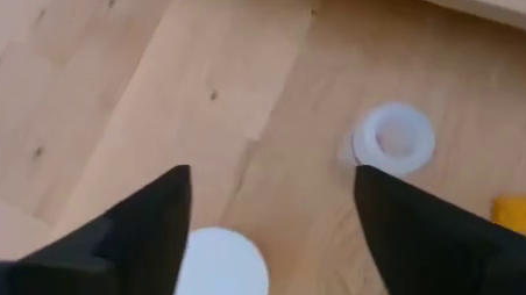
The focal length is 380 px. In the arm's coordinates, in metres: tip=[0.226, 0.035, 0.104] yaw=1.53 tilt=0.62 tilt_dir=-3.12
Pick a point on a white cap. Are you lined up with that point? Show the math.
White cap: pixel (219, 276)
Spot straight below the gripper: (263, 203)
Offset right in the picture ≈ -0.020 m
Offset up in the picture ≈ -0.032 m
Picture right, in the arm's axes = (cos(yaw), sin(yaw)) = (cos(1.53), sin(1.53)) = (0.041, 0.999)
Picture up, in the arm's axes = (-sin(yaw), cos(yaw)) = (-0.999, 0.041)
Move = offset right × picture right + offset up × picture up = -0.020 × (0.041, 0.999) + (-0.032) × (-0.999, 0.041) = (0.031, -0.021) m
Goal = tip + move = (0.226, 0.035) + (0.031, -0.021) = (0.257, 0.014) m
Distance to move = √(0.031² + (-0.021)²) = 0.037 m
Lined up (within 0.02 m)? 0.037 ≥ 0.02, so no
